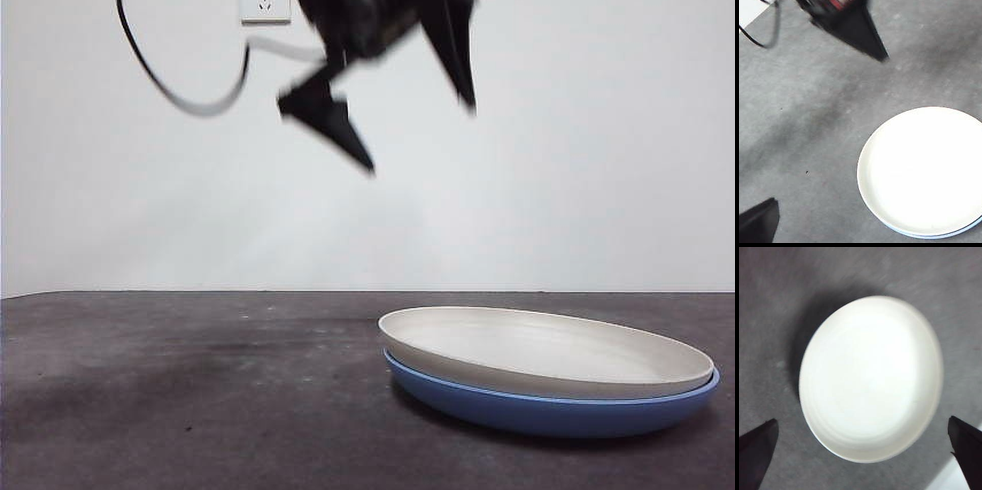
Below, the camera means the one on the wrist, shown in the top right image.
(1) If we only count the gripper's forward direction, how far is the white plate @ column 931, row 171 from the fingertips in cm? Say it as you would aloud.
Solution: thirty-one centimetres
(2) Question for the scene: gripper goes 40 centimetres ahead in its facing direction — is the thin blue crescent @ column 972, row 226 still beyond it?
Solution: no
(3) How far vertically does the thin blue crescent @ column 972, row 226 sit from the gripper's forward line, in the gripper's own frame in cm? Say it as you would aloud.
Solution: down eighteen centimetres
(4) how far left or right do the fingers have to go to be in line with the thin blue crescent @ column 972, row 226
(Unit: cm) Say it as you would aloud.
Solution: right nine centimetres
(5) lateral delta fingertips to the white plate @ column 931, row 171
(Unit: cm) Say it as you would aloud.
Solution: right five centimetres
